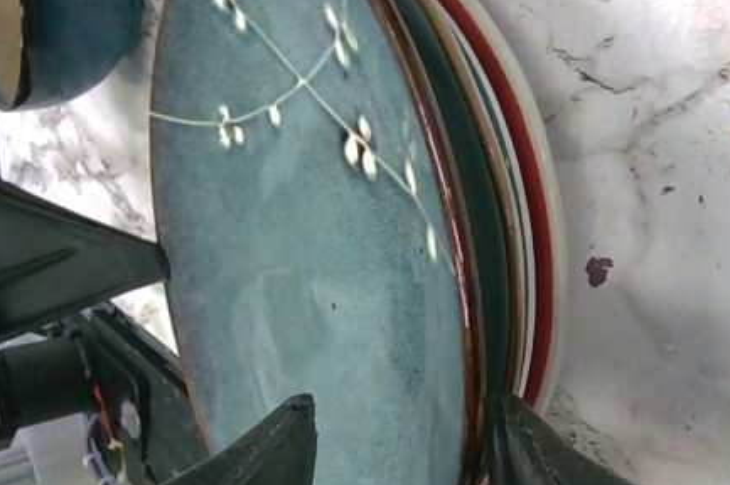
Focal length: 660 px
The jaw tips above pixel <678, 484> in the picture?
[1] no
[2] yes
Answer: 2
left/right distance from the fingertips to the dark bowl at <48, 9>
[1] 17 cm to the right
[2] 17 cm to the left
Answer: 2
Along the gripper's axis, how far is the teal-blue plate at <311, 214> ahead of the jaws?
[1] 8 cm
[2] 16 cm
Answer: 1
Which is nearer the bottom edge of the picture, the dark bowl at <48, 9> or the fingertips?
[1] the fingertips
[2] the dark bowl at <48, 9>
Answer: 1
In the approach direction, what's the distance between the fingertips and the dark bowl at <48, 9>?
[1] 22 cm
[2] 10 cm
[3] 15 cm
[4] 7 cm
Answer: 1
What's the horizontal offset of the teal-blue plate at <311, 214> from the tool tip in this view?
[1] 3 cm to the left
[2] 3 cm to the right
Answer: 1
